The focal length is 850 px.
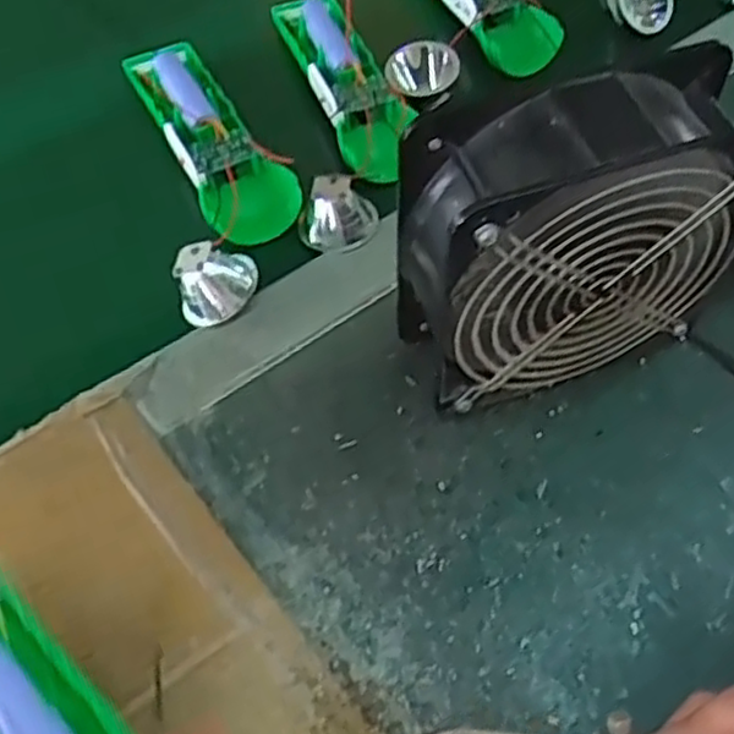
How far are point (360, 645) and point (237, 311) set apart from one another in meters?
0.174

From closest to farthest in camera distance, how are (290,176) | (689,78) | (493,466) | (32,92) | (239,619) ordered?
(689,78) < (239,619) < (493,466) < (290,176) < (32,92)

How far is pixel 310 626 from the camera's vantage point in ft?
1.164

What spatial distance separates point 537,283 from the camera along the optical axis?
12.85 inches

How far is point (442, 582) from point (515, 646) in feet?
0.135

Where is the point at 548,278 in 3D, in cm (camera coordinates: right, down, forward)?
(7.0, -3.4, 32.4)

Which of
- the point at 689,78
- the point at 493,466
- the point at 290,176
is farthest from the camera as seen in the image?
the point at 290,176

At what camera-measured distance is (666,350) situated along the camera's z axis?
415 millimetres

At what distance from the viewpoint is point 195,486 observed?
388mm

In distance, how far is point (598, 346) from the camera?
387 millimetres

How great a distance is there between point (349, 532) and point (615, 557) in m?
0.120

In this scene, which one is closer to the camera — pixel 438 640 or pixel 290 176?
pixel 438 640

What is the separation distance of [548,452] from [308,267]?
15.5 cm

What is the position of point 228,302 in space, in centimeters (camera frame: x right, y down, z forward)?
(-6.7, -3.1, 42.8)

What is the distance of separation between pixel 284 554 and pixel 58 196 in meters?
0.354

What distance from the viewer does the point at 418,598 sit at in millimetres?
363

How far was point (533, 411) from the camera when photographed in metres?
0.405

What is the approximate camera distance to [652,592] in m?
0.359

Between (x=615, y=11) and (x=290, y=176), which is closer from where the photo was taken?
(x=290, y=176)

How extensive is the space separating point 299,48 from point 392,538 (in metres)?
0.293

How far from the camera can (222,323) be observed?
1.410 ft

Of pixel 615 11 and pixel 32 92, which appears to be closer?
pixel 615 11

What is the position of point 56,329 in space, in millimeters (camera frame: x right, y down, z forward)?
(-212, -25, 614)
